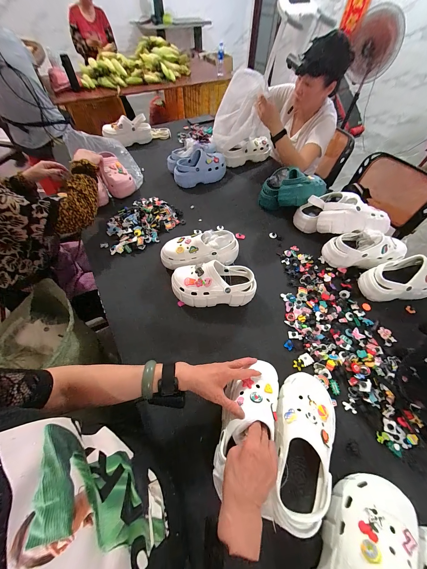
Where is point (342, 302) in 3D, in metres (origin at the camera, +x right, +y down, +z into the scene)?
(0.390, 0.056, 0.649)

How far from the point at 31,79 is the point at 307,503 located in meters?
2.54

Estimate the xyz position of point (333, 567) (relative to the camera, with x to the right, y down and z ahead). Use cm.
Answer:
(18.2, 43.1, 32.5)

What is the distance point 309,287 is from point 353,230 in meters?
0.24

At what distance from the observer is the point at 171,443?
441 millimetres

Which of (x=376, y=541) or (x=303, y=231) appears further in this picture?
(x=303, y=231)

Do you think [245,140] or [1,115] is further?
[1,115]

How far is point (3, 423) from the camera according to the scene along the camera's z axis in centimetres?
19.6

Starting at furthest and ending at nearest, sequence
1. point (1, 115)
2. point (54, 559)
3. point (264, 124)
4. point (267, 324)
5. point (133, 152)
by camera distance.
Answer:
point (1, 115), point (133, 152), point (264, 124), point (267, 324), point (54, 559)

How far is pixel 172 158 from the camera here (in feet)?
3.29

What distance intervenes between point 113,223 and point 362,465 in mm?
1008

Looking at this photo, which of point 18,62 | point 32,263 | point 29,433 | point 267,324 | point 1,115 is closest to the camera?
point 29,433

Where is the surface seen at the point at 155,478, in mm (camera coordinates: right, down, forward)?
(-84, 280, 309)

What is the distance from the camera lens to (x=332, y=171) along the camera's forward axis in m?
1.47

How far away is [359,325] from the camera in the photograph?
0.61 m

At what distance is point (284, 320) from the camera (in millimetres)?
617

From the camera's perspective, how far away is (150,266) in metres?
0.77

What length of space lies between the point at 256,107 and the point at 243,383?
104.2 centimetres

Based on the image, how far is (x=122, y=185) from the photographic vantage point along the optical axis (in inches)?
36.00

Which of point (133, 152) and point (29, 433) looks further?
point (133, 152)

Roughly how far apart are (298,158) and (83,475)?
1.28m

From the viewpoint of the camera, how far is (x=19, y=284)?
802mm

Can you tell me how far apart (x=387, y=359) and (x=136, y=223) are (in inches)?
35.23
